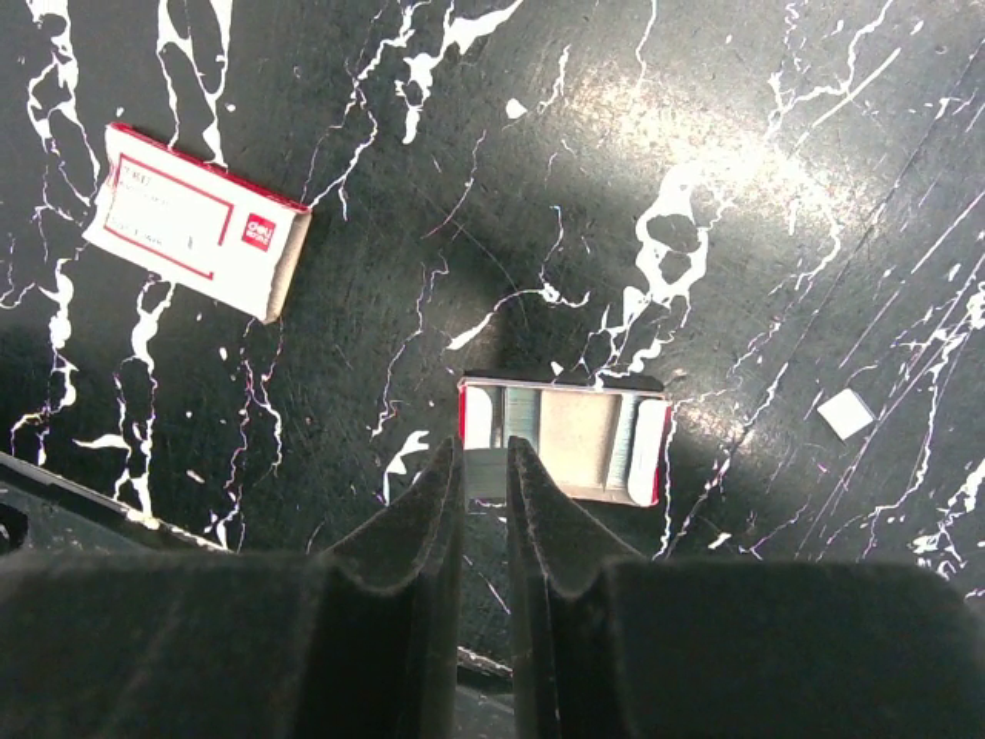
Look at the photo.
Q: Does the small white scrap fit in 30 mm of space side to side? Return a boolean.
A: true
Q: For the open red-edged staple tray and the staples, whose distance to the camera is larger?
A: the open red-edged staple tray
